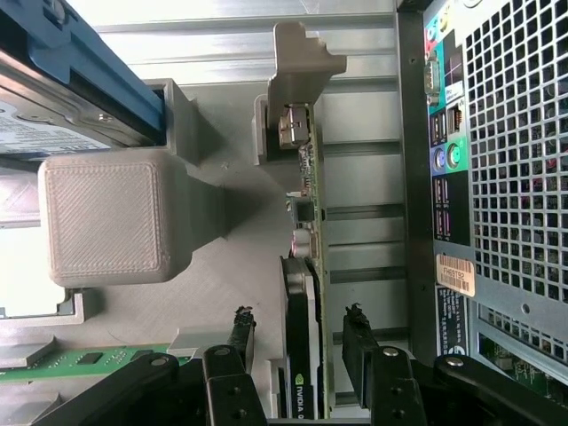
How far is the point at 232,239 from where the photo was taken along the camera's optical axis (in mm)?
213

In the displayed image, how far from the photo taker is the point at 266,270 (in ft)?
0.706

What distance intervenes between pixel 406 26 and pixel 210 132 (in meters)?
0.130

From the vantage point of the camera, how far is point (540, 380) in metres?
0.205

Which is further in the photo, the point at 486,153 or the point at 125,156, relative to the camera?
the point at 486,153

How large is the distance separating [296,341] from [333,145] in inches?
4.99

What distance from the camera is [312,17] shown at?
0.708 ft

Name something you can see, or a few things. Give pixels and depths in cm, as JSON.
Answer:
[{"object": "gpu", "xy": [303, 355], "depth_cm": 13.9}, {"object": "open computer case", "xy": [497, 177], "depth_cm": 14.4}, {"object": "slatted metal bench", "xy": [230, 35], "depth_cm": 21.4}, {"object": "grey printed holder", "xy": [111, 217], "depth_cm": 7.1}, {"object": "narrow green memory stick", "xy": [89, 362], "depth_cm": 19.3}, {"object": "hard drive", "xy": [54, 120], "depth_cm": 12.3}]

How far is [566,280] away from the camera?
0.113 metres

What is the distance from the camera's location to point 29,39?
3.08 inches

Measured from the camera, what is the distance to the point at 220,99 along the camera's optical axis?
0.212 m

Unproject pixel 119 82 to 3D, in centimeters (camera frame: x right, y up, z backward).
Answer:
(-5.9, 4.8, -12.4)

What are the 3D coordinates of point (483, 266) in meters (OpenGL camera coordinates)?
(0.091, -0.023, -0.158)

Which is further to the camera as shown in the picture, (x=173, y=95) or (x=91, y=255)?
(x=173, y=95)

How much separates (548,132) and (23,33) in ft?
0.503

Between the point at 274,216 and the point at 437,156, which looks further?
the point at 274,216

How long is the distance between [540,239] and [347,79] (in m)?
0.143

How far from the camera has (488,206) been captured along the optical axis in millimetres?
152
